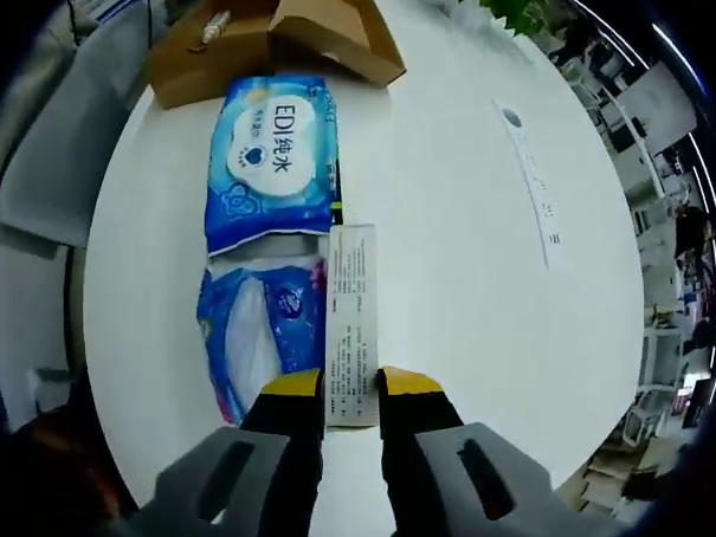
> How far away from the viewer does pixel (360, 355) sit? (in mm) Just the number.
125
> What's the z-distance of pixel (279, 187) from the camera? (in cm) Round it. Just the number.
18
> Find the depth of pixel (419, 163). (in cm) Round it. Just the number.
24
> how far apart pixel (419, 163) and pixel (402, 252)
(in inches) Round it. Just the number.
4
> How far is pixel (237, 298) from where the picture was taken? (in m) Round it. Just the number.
0.14
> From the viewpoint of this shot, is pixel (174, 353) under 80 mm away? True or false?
False
